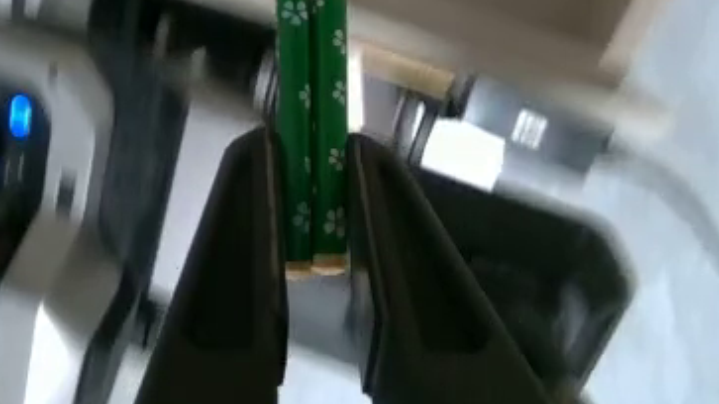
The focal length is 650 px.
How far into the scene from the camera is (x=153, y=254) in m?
0.448

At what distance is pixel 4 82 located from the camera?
16.12 inches

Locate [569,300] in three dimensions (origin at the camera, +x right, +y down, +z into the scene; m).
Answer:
(0.113, 0.054, 0.380)

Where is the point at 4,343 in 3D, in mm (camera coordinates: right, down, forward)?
(-250, 101, 430)

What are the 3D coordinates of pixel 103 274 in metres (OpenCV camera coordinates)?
(-0.189, 0.054, 0.460)

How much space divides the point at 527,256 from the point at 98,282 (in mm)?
294

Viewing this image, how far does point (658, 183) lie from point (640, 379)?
339mm

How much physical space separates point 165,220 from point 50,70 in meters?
0.127

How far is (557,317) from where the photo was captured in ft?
1.259

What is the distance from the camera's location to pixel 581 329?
38.8cm

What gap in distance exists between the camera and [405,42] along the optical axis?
45.0 cm

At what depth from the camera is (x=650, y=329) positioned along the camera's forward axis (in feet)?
3.508

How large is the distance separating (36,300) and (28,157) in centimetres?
10.2

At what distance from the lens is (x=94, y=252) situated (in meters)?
0.455

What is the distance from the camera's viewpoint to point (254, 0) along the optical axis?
1.447 feet

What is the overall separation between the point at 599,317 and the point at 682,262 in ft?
2.305

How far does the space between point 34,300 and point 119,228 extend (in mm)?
75

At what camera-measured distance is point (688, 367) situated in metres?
1.084
